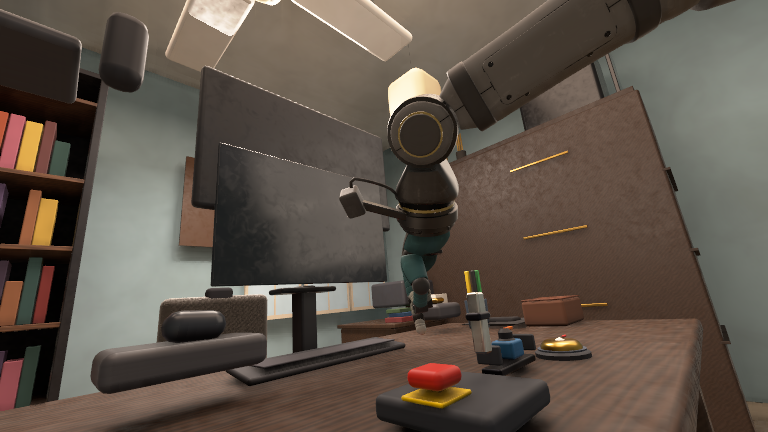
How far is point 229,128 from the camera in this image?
81.2 cm

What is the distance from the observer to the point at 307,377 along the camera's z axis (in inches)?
25.68

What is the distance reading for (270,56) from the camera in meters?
2.737

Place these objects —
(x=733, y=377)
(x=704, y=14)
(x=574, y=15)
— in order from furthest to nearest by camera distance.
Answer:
(x=704, y=14) → (x=733, y=377) → (x=574, y=15)

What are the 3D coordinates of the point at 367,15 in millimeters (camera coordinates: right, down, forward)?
(-91, -1112, 1761)

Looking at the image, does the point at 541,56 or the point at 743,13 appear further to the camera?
the point at 743,13

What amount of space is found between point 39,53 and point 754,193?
3317 mm

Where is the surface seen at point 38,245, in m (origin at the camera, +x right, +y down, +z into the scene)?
(-1.593, 0.136, 1.465)

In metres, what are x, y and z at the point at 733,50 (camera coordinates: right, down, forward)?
(2.427, -1.149, 2.205)

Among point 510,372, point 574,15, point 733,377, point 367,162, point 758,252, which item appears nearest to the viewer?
point 574,15

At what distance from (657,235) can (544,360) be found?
1.648m

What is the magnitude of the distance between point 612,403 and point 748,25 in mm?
3238

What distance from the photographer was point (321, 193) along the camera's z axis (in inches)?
38.00

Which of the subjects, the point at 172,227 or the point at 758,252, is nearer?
the point at 758,252

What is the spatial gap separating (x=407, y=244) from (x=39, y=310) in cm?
198.5

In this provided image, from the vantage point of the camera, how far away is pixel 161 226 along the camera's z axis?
101.03 inches

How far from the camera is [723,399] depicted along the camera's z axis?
1.502 m

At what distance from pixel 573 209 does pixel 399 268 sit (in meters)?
2.437

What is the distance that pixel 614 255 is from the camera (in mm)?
1869

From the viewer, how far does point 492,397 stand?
0.306 m

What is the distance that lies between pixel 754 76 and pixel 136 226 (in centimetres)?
451.0

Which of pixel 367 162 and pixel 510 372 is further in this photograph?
pixel 367 162

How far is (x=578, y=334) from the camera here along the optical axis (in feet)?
2.947
